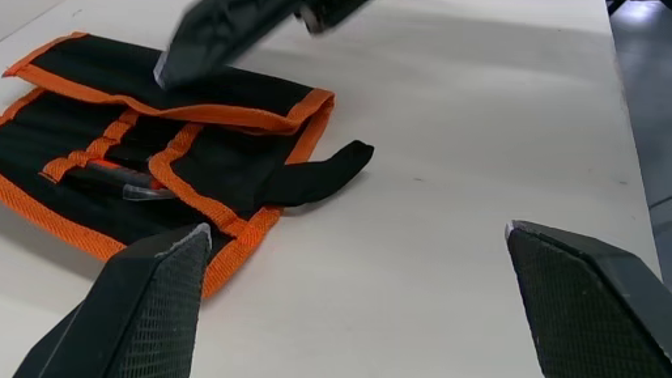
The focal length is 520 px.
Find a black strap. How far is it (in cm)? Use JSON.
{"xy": [300, 183], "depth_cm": 22.2}
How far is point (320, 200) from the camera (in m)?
0.223
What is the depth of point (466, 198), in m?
0.221
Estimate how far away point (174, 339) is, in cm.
8.1
